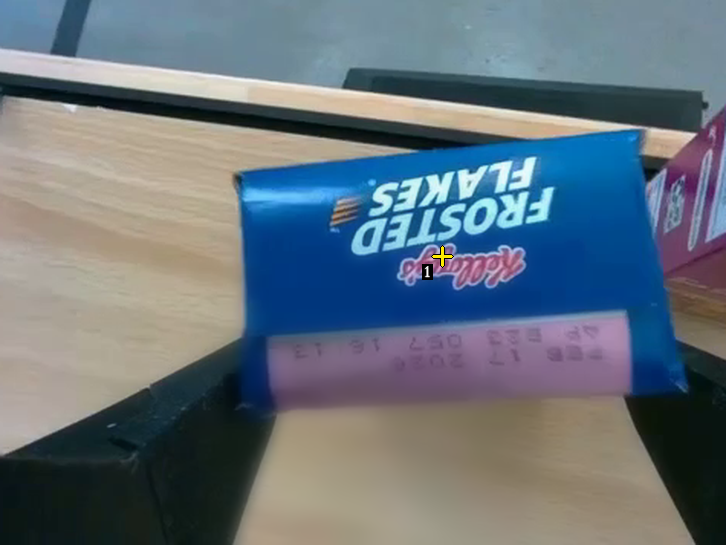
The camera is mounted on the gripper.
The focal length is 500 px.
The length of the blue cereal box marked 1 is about 6.2 centimeters.
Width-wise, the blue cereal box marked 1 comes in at 3.9 centimeters.
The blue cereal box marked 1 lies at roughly 7.5 centimeters from the camera.
